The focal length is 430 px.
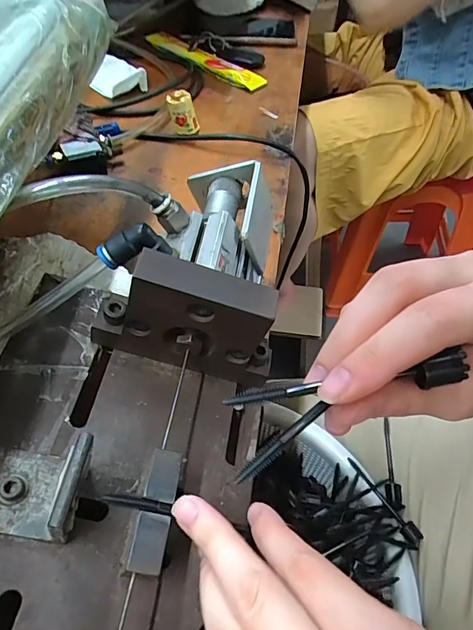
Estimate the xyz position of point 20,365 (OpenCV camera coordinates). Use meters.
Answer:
(-0.114, 0.027, 0.228)

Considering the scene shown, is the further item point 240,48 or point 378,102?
point 378,102

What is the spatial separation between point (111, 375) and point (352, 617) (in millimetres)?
165

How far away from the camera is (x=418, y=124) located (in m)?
0.694

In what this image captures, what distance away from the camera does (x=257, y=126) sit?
488 mm

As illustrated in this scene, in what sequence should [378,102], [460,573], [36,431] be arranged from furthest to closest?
[378,102], [460,573], [36,431]

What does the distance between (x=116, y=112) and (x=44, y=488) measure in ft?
1.464

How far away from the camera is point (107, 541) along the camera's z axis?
0.648ft

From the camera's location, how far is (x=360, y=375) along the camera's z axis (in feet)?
0.477

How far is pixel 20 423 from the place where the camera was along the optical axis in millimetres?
213

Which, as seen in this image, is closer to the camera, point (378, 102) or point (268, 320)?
point (268, 320)

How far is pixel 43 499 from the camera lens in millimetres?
194

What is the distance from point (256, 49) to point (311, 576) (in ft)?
2.149

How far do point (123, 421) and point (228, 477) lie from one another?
6.4cm

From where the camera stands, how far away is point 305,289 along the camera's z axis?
102.5 cm

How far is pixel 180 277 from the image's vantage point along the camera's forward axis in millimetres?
205

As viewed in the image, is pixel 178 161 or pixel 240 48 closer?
pixel 178 161

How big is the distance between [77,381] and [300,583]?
0.150m

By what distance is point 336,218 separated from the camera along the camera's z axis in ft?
2.601

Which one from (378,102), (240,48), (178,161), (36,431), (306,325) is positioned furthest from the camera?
(306,325)

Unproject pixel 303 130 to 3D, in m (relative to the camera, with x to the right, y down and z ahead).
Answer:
(0.095, -0.261, 0.618)

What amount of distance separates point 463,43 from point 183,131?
507mm

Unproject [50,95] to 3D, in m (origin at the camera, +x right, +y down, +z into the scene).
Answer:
(-0.103, -0.121, 0.241)
